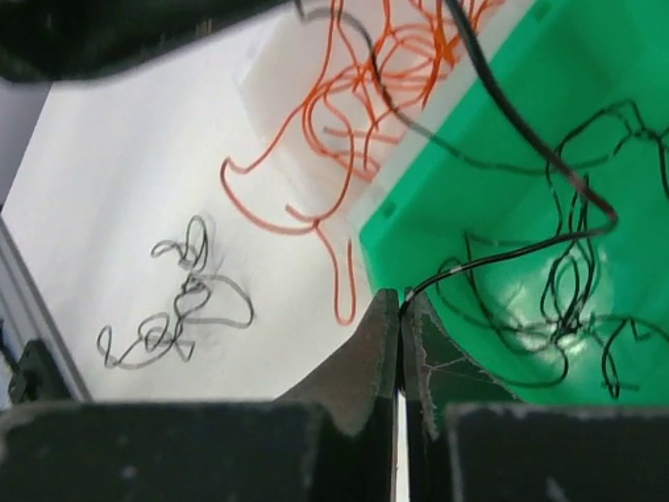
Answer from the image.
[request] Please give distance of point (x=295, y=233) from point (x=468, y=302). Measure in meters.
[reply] Somewhere around 0.137 meters.
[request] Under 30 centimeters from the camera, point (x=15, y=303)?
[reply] No
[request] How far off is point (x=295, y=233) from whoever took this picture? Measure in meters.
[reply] Somewhere near 0.362 meters.
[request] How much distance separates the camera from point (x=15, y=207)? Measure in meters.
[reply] Approximately 0.653 meters.
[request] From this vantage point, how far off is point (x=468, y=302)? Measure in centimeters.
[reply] About 26.1 centimeters from the camera.
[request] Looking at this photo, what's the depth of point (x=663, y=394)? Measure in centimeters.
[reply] Looks like 15.0 centimeters.
